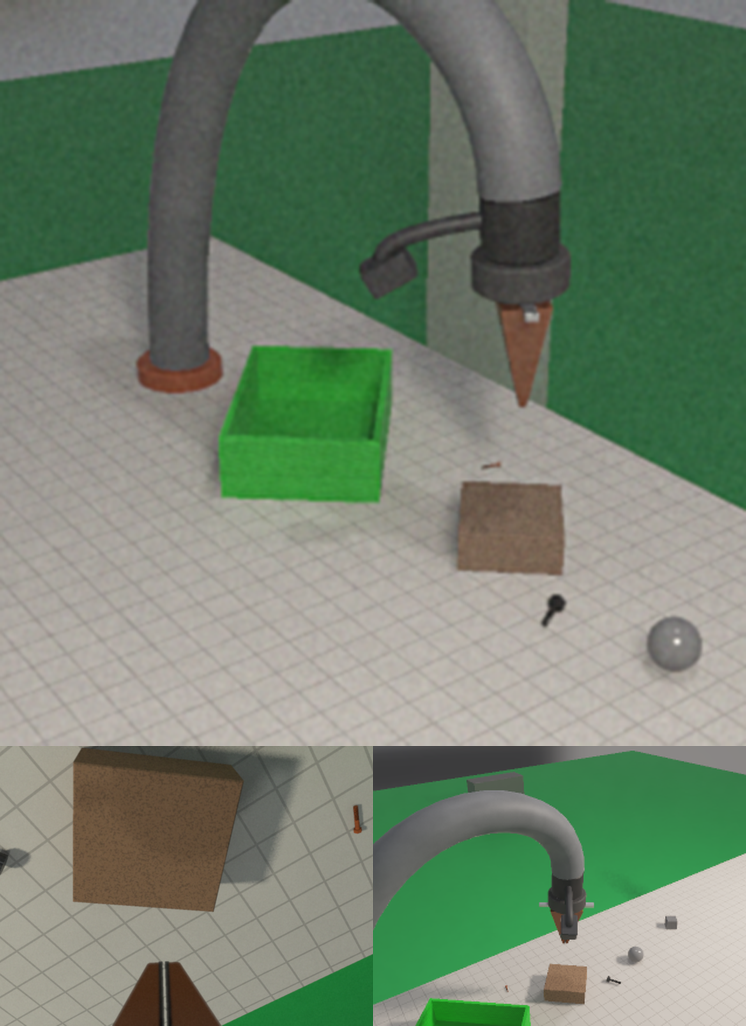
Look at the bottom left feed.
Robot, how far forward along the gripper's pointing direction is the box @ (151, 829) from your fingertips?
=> 9 centimeters
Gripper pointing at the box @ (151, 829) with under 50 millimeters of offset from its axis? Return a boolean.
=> True
